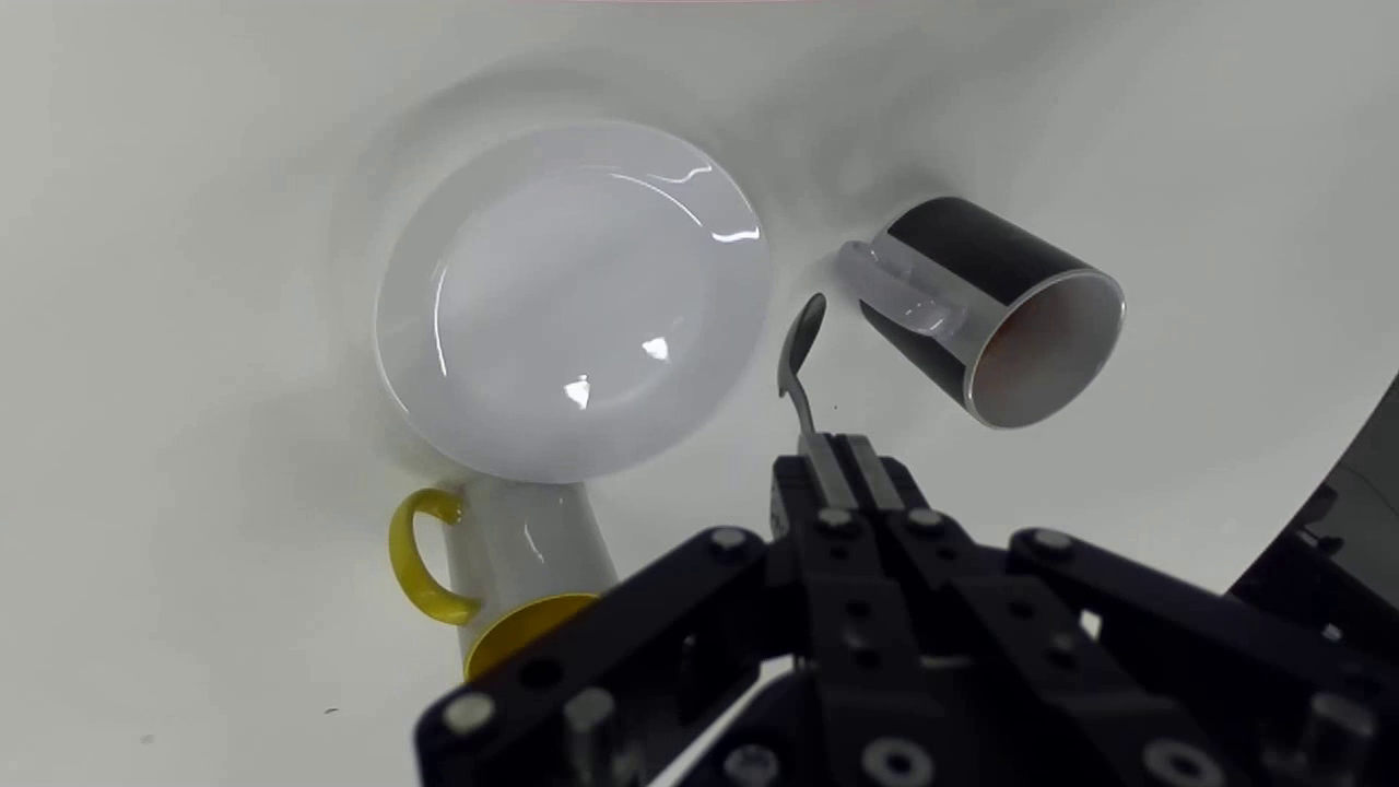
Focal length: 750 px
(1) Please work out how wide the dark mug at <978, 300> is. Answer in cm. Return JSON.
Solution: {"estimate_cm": 8.2}
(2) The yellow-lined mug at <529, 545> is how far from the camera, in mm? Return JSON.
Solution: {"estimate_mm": 361}
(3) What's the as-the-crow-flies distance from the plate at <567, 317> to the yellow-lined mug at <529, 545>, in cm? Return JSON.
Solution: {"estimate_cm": 11.2}
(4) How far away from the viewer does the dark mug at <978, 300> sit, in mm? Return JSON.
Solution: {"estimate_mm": 340}
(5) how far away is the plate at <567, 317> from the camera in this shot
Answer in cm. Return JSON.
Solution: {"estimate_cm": 36.4}
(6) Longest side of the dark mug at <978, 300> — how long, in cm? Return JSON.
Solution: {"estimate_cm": 13.0}
